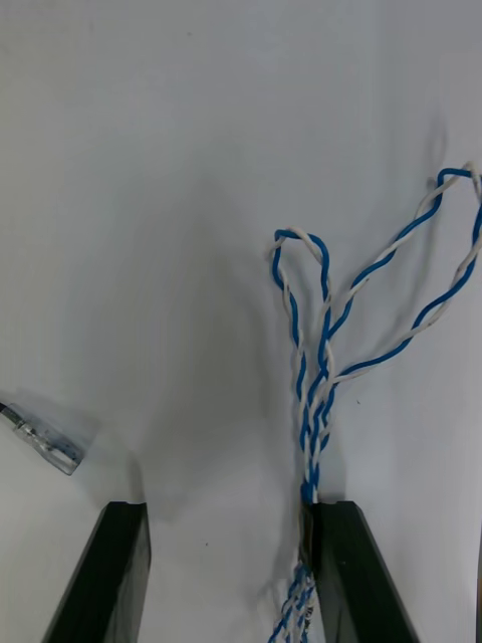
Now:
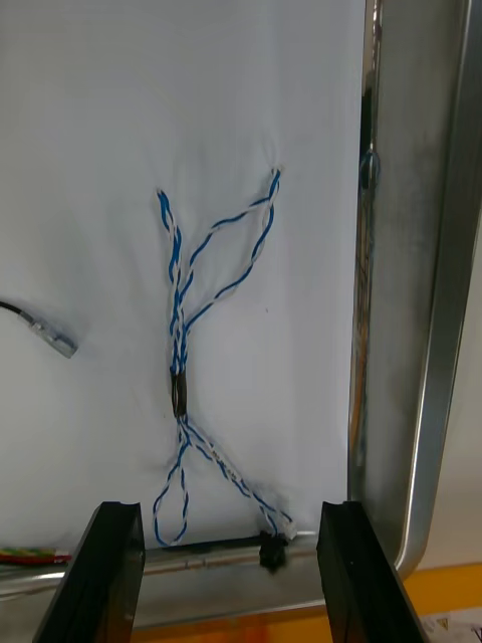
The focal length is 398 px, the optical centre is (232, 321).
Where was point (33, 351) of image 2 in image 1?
[22, 461]
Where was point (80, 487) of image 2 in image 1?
hidden
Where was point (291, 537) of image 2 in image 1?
out of view
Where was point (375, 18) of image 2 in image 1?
out of view
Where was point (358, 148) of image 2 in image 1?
out of view
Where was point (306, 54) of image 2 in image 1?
out of view
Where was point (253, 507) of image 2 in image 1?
out of view
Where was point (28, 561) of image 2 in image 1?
out of view
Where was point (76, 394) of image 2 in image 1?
[83, 519]
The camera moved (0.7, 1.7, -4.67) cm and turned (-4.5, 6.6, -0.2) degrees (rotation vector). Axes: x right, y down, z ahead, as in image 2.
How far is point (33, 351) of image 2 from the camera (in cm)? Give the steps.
In image 1: (22, 461)
Lens distortion: small
Corrected for the turn = (22, 461) rotated by (4.5, -6.6, 0.2) degrees = (-35, 434)
Shift in y = 434 - 351 = 83 px
Pixels from centre = 434 - 321 = 113 px
Depth = (focal length * move down - pixels from centre * move ahead) / shift = (398 * 1.7 - 113 * (-4.67)) / 83 = (676.6 - (-527.71)) / 83 = 1204.31 / 83 = 14.5 cm
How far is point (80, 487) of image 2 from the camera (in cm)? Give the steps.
In image 1: hidden, so can't triangulate
Estimated depth: about 17.0 cm
